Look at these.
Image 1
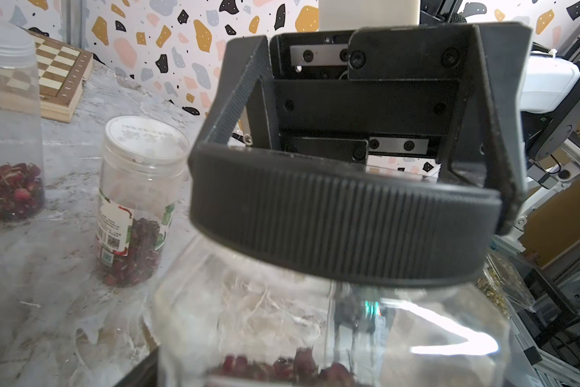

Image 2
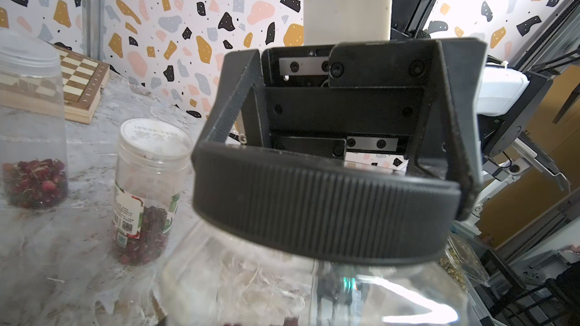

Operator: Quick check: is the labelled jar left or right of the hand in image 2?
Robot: left
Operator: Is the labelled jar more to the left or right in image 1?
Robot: left
